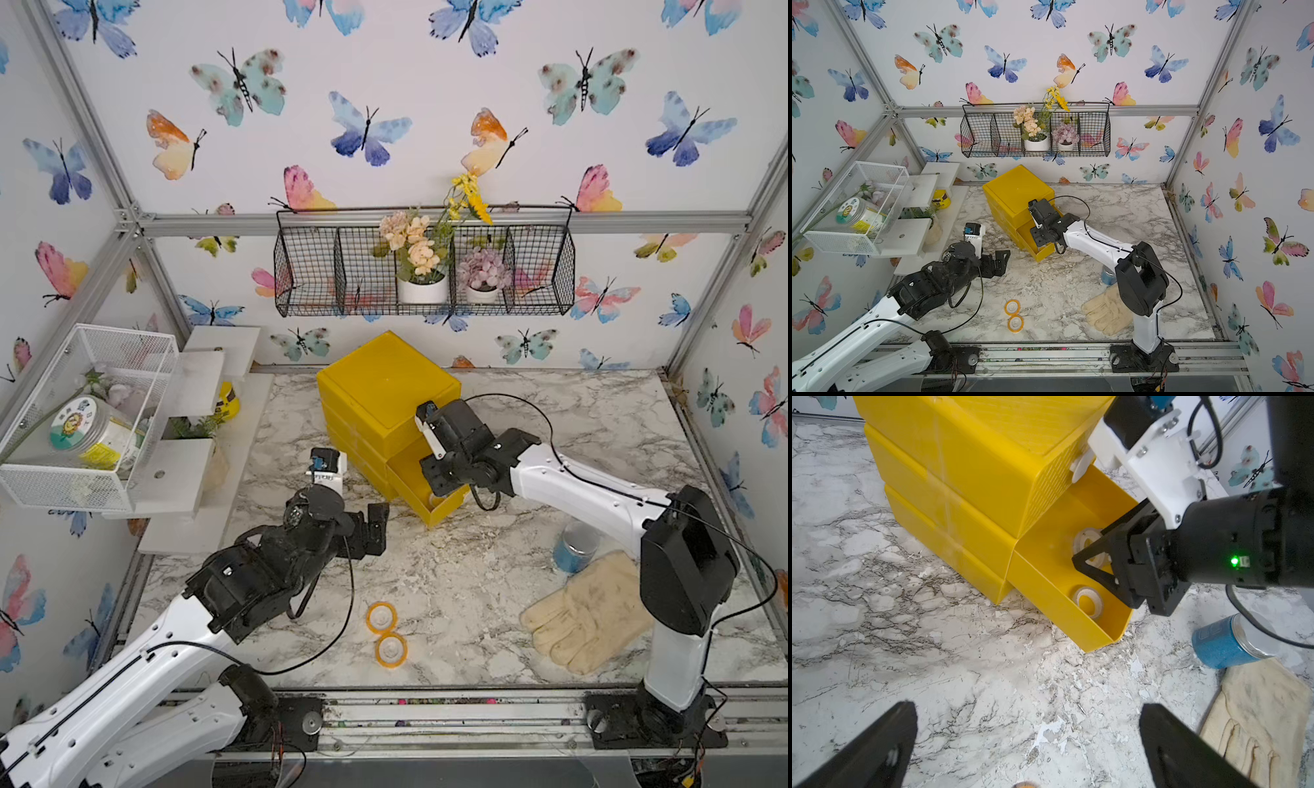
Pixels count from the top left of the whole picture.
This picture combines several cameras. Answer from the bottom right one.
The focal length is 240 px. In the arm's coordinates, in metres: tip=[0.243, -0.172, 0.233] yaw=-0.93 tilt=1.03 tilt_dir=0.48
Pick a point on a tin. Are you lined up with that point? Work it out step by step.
Tin: at (1215, 643)
Where the gripper would land if lowered straight down: (981, 726)
Error right in the image ≈ 0.337 m
Error up in the image ≈ 0.099 m
Image right, in the arm's axes = (cos(yaw), sin(yaw)) = (cos(-0.93), sin(-0.93)) = (0.598, -0.802)
Image up, in the arm's axes = (-sin(yaw), cos(yaw)) = (0.802, 0.598)
Move = error right × image right + error up × image up = 0.337 × (0.598, -0.802) + 0.099 × (0.802, 0.598) = (0.281, -0.211) m
New position = tip + move = (0.243, -0.172) + (0.281, -0.211) = (0.524, -0.383) m
Distance to move = √(0.281² + (-0.211)²) = 0.351 m
Lined up (within 0.02 m)? 0.351 ≥ 0.02, so no
